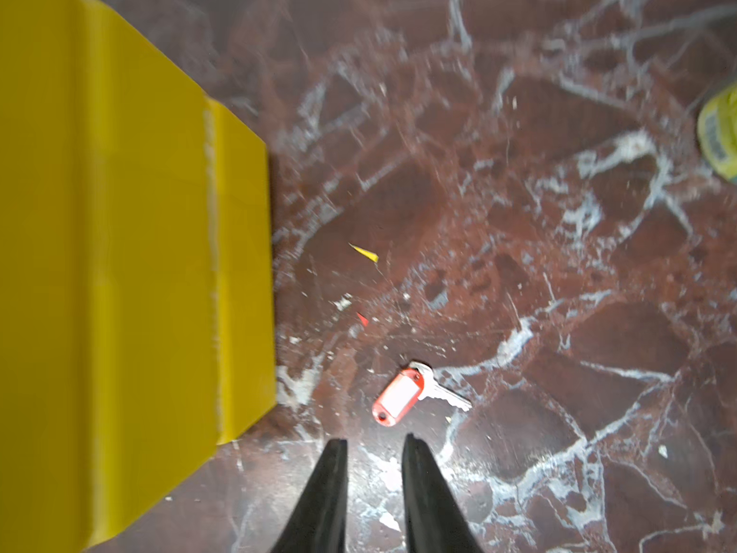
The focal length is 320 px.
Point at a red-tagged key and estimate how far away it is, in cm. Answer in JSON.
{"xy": [401, 393], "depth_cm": 24.8}
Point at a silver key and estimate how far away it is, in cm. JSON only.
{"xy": [433, 391], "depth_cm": 24.7}
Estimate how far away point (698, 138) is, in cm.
22.4
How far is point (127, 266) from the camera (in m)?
0.14
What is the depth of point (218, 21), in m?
0.29
